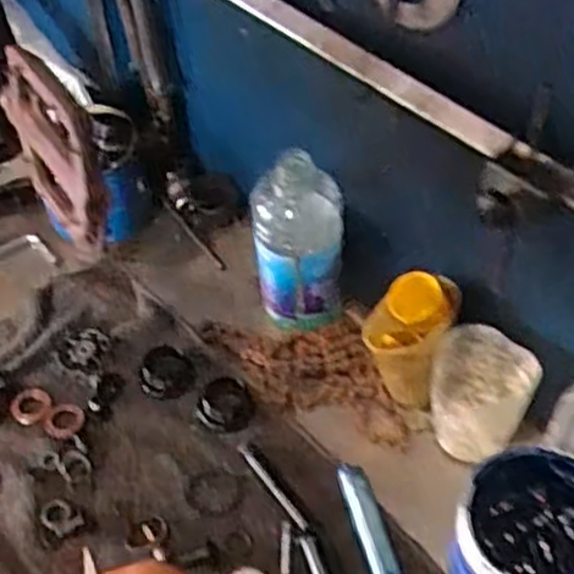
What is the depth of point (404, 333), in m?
0.63
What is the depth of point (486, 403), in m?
0.61
